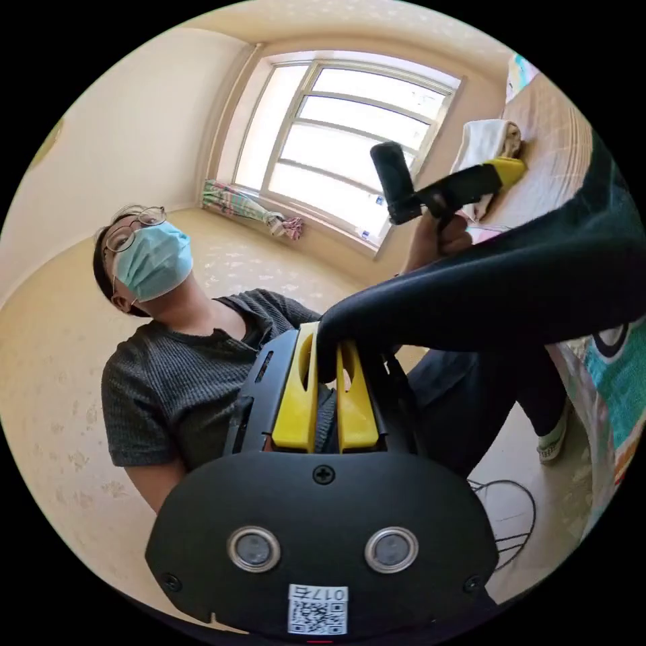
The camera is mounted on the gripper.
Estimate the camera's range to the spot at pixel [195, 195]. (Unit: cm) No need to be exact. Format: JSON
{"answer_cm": 171}
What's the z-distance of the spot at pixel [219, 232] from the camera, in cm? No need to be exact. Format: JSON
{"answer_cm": 154}
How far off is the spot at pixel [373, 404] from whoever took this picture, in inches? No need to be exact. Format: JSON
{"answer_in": 3}
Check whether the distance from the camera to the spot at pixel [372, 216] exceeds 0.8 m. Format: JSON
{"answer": true}
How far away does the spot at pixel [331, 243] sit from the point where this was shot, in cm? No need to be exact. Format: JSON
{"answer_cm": 168}
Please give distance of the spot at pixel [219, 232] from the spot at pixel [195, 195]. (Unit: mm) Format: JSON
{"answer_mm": 983}
